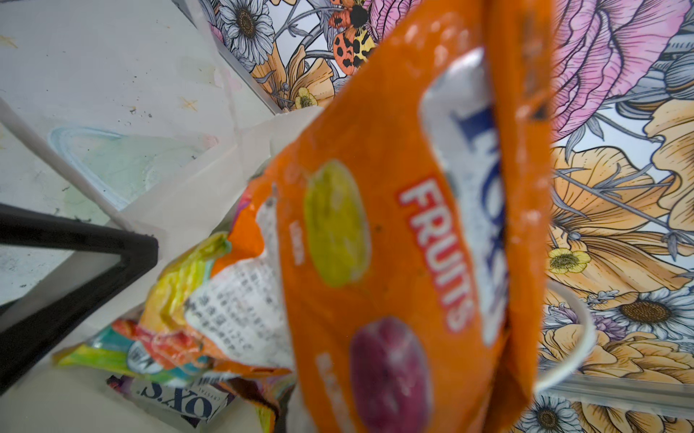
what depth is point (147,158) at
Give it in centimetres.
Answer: 34.8cm
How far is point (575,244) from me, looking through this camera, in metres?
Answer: 0.392m
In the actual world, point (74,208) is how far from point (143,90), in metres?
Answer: 0.197m
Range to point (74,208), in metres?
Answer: 0.291m
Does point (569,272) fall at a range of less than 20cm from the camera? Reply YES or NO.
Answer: NO
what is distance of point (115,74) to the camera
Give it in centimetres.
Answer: 36.0cm
